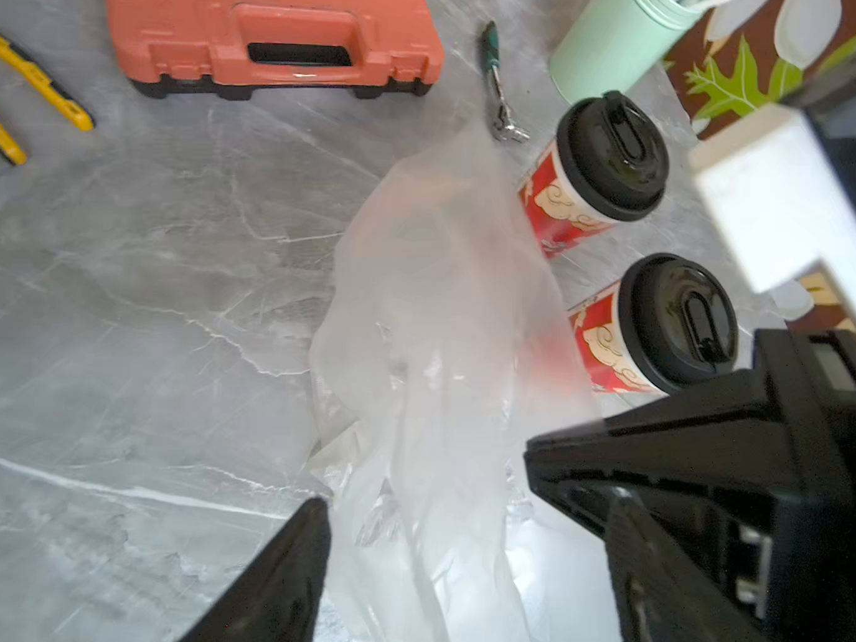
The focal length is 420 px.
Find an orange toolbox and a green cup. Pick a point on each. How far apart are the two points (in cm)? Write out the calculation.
Orange toolbox: at (244, 5), depth ≈ 34.0 cm
Green cup: at (630, 23), depth ≈ 44.8 cm
Gap across the image ≈ 35.9 cm
Depth gap = 44.8 - 34.0 = 10.8 cm
Total distance = sqrt(gap across the image^2 + depth gap^2) = sqrt(35.9^2 + 10.8^2) = 37.5 cm
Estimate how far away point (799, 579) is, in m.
0.10
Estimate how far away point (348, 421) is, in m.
0.34
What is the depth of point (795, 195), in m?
0.08
